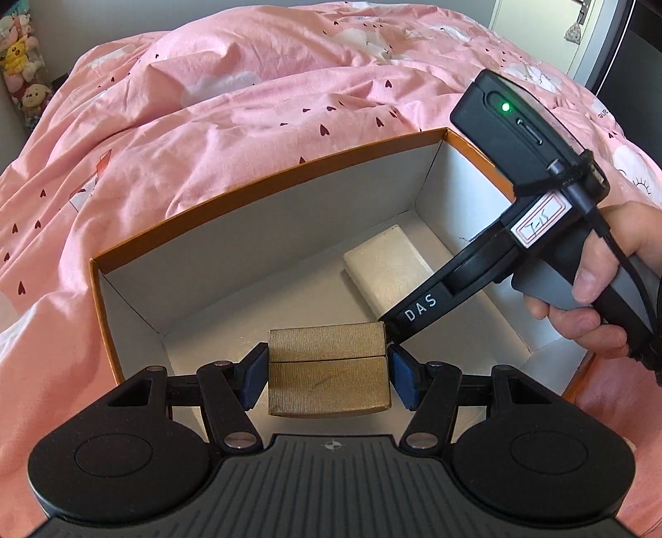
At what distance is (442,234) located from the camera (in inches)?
12.20

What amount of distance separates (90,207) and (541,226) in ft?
1.249

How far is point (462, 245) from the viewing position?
28.9 centimetres

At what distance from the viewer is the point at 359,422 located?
0.710 ft

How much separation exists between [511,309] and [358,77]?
15.15 inches

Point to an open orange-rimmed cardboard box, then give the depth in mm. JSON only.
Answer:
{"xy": [265, 182], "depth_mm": 177}

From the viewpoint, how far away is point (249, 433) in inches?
2.40

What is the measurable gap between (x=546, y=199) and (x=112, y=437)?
0.536 feet

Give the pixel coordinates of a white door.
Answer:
(538,25)

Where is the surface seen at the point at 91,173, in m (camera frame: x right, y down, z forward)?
(-0.324, -0.139, 0.306)

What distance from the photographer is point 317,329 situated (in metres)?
0.141

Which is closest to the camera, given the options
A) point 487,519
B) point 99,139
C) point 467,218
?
point 487,519

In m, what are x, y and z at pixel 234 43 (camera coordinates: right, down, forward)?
(-0.156, -0.377, 0.376)

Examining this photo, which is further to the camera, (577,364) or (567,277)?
(577,364)

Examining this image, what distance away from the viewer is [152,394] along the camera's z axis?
71 millimetres

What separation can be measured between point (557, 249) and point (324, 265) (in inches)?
8.00

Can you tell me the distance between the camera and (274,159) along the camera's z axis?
29.9 cm

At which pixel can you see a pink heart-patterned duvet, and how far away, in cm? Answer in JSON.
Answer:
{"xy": [232, 95], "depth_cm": 40.3}

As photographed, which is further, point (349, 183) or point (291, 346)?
point (349, 183)

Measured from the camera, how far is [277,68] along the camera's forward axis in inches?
16.74

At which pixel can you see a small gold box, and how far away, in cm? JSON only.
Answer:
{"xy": [326, 380], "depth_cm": 13.1}
